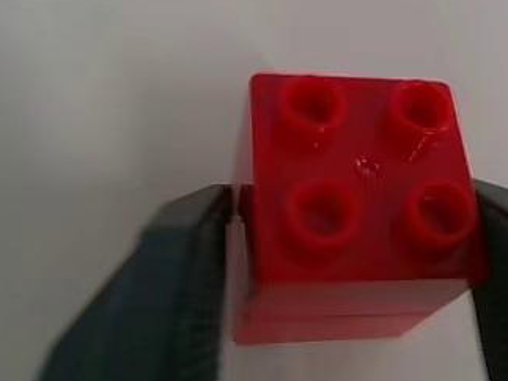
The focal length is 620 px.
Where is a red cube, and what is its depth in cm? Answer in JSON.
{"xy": [357, 203], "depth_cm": 8.3}
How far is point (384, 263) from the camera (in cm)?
8.3
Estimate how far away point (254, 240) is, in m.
0.085
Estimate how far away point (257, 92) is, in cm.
9.1
